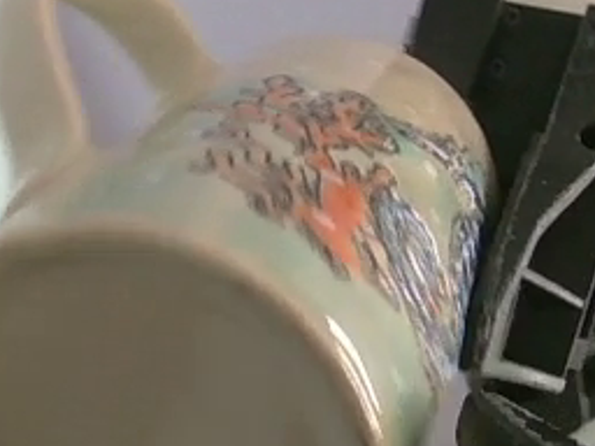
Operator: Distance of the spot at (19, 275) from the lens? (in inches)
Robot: 4.5 inches
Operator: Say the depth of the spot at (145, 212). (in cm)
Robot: 11.4 centimeters
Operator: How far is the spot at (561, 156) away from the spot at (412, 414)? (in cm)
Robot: 12.2 centimeters
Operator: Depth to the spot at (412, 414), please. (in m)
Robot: 0.125 meters
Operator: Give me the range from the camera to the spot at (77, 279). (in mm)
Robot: 113 millimeters
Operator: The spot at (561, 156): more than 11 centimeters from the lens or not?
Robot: Yep
